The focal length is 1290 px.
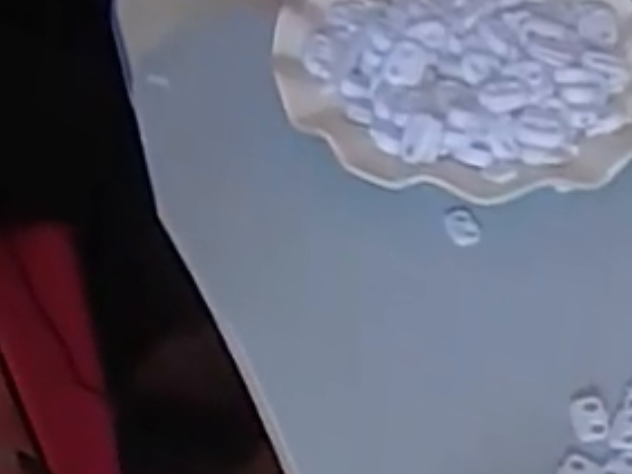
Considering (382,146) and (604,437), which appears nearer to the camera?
(604,437)

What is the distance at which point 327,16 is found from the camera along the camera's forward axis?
2.036ft

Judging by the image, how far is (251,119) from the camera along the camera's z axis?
577mm

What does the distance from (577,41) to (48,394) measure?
701mm

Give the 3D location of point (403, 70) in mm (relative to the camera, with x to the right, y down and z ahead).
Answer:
(40, -76, 584)

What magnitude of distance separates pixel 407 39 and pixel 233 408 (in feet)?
2.428

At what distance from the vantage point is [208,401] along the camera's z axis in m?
1.282

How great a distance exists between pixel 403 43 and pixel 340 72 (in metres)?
0.032

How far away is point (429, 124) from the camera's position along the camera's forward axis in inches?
21.57

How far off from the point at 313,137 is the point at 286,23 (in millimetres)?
86

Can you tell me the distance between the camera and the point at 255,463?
4.256 feet

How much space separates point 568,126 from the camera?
22.08 inches

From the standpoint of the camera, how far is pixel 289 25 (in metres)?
0.615

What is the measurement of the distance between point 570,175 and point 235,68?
0.543ft

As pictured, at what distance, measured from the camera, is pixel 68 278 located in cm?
113.4

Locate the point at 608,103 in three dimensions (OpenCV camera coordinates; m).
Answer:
(0.132, -0.060, 0.571)

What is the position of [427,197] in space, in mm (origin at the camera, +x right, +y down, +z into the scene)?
(47, -16, 537)

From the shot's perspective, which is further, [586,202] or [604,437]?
[586,202]

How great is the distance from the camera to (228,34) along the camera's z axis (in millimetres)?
630

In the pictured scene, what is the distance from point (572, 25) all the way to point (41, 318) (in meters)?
0.635
